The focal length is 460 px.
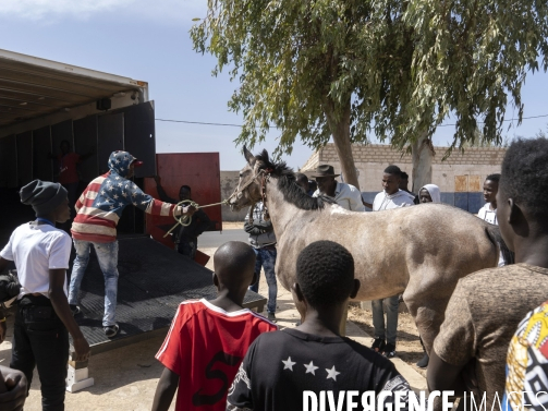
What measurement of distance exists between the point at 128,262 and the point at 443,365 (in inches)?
203

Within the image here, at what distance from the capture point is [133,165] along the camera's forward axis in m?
4.85

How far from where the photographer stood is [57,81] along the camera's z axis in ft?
24.1

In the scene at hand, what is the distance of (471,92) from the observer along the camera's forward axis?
7.93 metres

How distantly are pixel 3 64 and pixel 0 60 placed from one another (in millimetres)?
501

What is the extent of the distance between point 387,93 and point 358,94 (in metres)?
0.57

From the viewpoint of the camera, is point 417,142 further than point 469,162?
No

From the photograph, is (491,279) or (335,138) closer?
(491,279)

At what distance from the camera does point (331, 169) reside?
234 inches

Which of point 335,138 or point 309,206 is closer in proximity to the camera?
point 309,206

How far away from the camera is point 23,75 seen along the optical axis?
7061 millimetres

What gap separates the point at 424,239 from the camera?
3.81 m

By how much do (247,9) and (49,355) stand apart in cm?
786

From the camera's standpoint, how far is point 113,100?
7786mm

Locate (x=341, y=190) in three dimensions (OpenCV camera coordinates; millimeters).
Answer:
(864, -196, 5965)

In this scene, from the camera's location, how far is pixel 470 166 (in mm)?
25956

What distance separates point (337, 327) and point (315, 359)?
15 cm

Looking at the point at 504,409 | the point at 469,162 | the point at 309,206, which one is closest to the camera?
the point at 504,409

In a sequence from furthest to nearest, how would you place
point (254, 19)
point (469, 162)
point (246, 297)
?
point (469, 162), point (254, 19), point (246, 297)

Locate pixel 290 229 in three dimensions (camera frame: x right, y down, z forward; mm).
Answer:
(164, 243, 4695)

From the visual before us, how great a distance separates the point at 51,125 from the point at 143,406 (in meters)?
7.58

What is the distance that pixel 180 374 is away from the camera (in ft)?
6.00

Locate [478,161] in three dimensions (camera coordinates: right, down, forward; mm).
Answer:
(11338, -2415, 26035)
